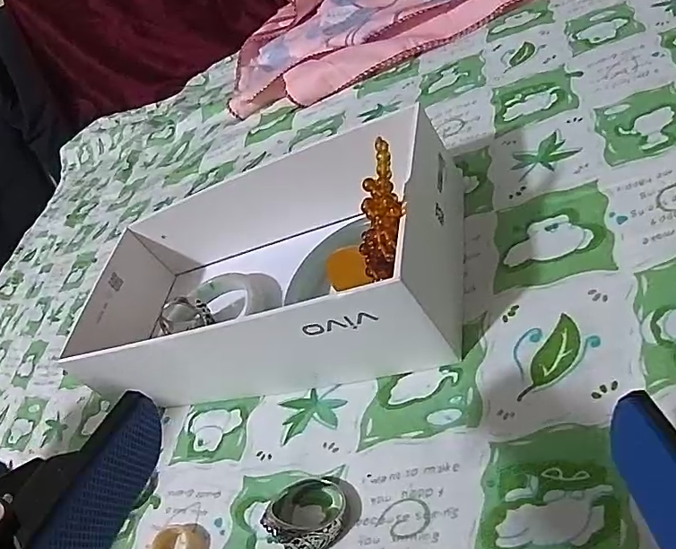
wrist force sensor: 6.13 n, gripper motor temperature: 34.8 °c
- I want the one farther from the camera, the spot at pixel x=642, y=534 or the white vivo box located at x=283, y=322.
= white vivo box located at x=283, y=322
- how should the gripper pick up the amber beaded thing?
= grip it gently around several beads at once and lift slowly so it doesn't snag or break.
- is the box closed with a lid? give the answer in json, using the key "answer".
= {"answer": "no"}
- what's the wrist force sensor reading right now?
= the wrist force sensor is reading 6.13 n.
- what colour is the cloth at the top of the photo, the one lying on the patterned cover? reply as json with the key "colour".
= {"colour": "pink"}
